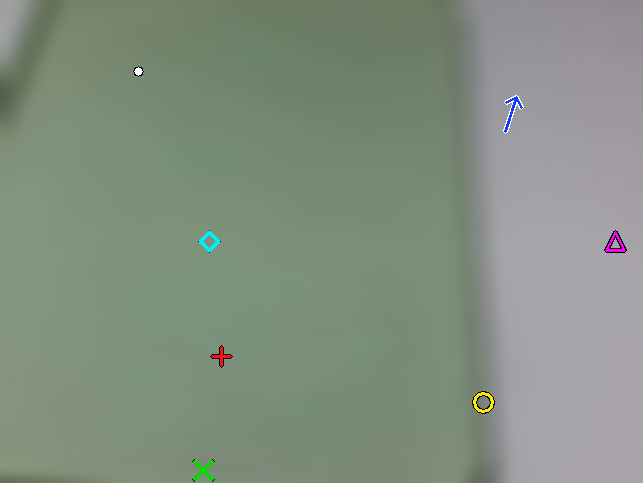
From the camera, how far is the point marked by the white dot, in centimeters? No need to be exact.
about 61cm
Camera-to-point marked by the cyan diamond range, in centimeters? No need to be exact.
about 52cm
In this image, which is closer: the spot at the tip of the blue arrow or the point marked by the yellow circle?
the point marked by the yellow circle
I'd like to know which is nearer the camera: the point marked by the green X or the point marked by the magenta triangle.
the point marked by the green X
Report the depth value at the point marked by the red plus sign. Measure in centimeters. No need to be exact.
about 47cm
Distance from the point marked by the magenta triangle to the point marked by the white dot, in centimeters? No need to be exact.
about 29cm
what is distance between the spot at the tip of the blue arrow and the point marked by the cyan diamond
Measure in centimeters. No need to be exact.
about 21cm
